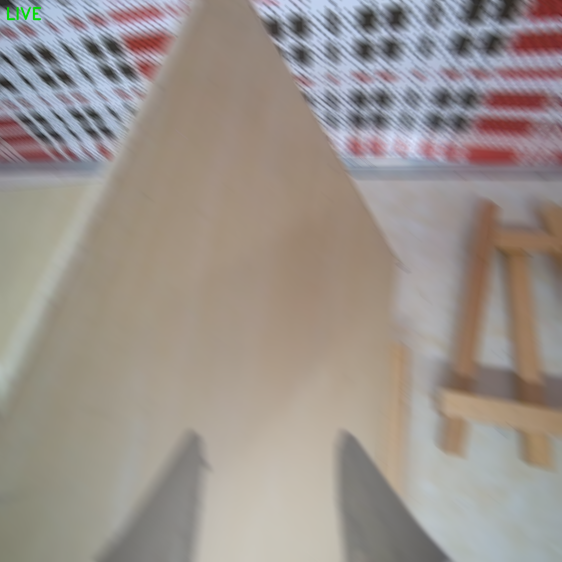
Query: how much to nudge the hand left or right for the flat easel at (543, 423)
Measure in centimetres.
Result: That's 24.6cm right.
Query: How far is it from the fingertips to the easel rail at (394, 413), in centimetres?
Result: Close to 25.1cm.
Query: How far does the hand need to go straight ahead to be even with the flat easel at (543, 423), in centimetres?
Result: Around 13.7cm to go.
